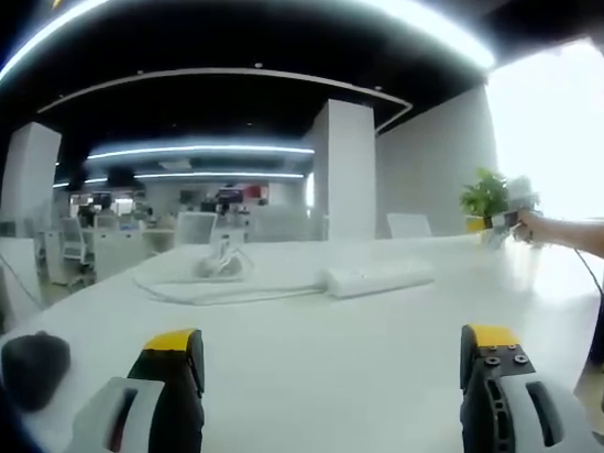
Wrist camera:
which farther the white desk at [328, 387] or the point at [395, 404]:
the white desk at [328, 387]
distance camera to the point at [355, 233]:
305.8 cm
the point at [332, 397] depth estimate:
12.2 cm
front-most of the point at [284, 73], the point at [305, 332]:
the point at [305, 332]
the point at [503, 322] depth:
16.6 cm
the point at [305, 30] distance from viewpoint:
169.6 cm
